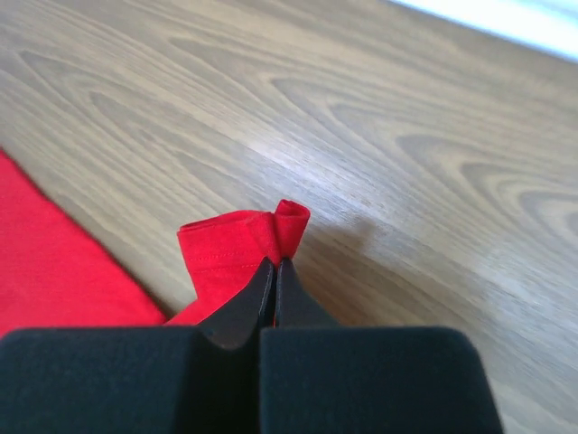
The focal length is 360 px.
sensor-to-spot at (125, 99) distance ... 28.3 cm
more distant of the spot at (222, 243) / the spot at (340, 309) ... The spot at (340, 309)
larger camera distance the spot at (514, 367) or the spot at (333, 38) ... The spot at (333, 38)
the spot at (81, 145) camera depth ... 30.3 cm
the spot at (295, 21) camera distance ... 22.2 cm
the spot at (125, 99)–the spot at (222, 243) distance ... 19.4 cm
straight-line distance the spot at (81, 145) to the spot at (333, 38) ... 23.0 cm
